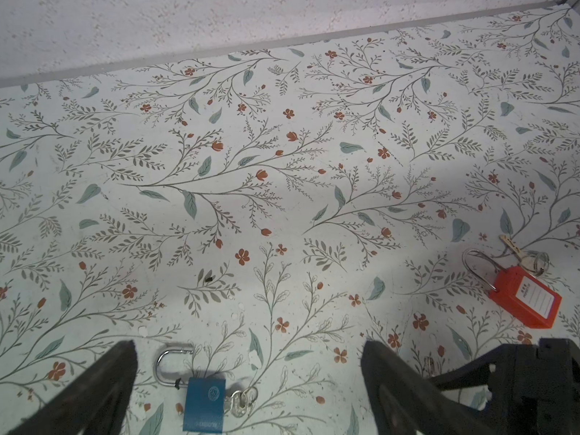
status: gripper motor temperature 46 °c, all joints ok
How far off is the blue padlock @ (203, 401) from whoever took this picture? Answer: approximately 20.8 cm
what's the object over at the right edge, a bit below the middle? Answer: a red padlock with keys
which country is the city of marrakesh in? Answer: marrakesh is in morocco.
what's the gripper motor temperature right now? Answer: 46 °c
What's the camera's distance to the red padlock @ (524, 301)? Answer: approximately 29.0 cm
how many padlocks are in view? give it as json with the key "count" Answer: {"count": 2}
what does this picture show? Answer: a floral-patterned surface with a red padlock on the right and a blue padlock near the bottom, with dark gripper fingers at the bottom edge.
